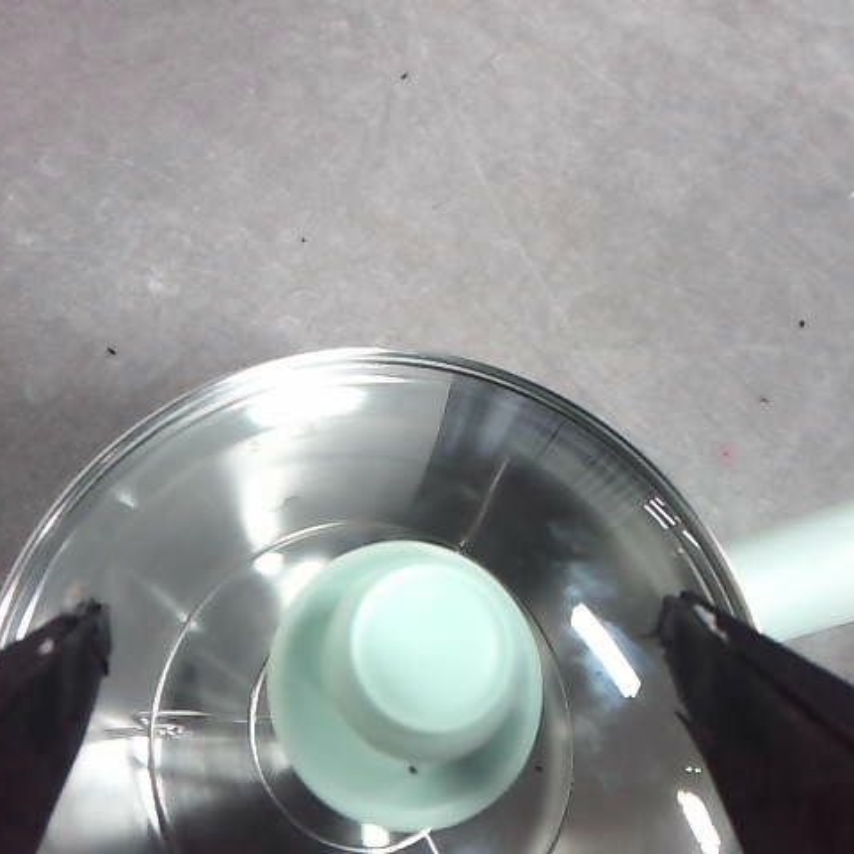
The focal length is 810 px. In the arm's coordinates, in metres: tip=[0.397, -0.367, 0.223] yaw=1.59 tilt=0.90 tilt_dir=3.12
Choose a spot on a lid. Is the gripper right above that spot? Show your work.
Lid: at (301, 461)
Spot straight below the gripper: (394, 630)
Error right in the image ≈ -0.020 m
Error up in the image ≈ 0.060 m
Image right, in the arm's axes = (cos(yaw), sin(yaw)) = (cos(1.59), sin(1.59)) = (-0.019, 1.000)
Image up, in the arm's axes = (-sin(yaw), cos(yaw)) = (-1.000, -0.019)
Move = error right × image right + error up × image up = -0.020 × (-0.019, 1.000) + 0.060 × (-1.000, -0.019) = (-0.060, -0.021) m
New position = tip + move = (0.397, -0.367) + (-0.060, -0.021) = (0.337, -0.388) m
Distance to move = √((-0.060)² + (-0.021)²) = 0.064 m
Lined up (within 0.02 m)? 0.064 ≥ 0.02, so no
